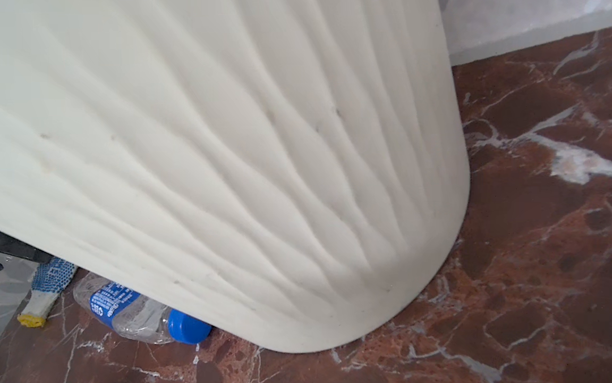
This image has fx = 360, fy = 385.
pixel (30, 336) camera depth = 17.4 inches.
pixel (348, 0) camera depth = 4.3 inches.
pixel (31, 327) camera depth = 17.8 inches.
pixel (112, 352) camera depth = 12.9 inches.
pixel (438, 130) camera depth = 6.7 inches.
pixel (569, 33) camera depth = 10.4 inches.
